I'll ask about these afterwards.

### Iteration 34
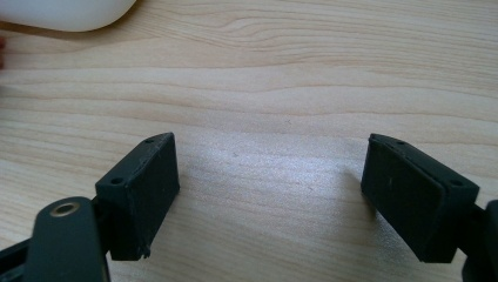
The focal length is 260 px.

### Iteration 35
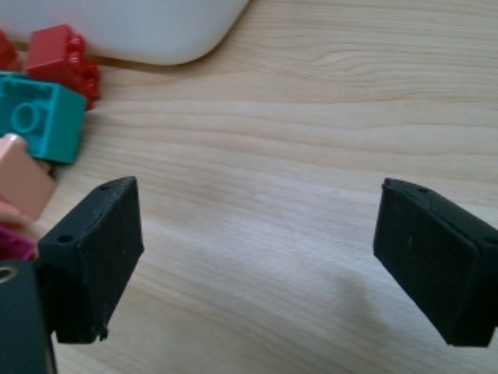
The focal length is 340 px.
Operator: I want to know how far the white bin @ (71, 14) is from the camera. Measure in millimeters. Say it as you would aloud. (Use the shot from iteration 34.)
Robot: one hundred twenty-two millimetres
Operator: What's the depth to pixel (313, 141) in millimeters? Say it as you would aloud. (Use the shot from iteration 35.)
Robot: one hundred fifty-one millimetres
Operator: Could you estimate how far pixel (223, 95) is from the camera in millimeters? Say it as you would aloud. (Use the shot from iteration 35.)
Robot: one hundred seventy-one millimetres
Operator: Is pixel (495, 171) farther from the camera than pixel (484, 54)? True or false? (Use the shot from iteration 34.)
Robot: false
